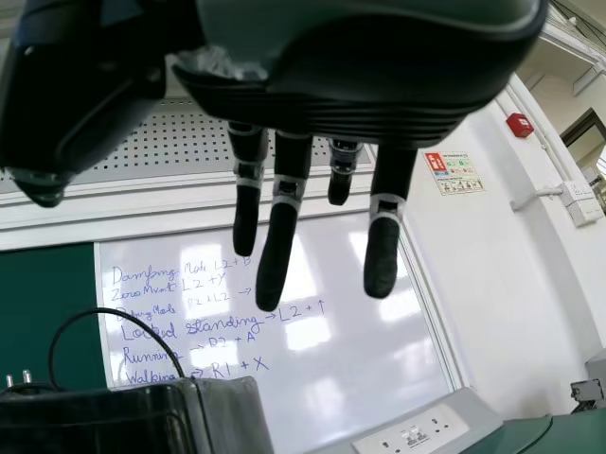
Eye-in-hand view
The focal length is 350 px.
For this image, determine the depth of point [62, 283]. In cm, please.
46.6 centimeters
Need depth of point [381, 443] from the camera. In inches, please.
19.2 inches
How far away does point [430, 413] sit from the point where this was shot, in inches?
20.9 inches
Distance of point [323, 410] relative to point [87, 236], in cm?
50.0 centimeters
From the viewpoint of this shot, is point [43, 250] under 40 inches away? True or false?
True
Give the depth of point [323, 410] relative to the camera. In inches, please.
19.9 inches
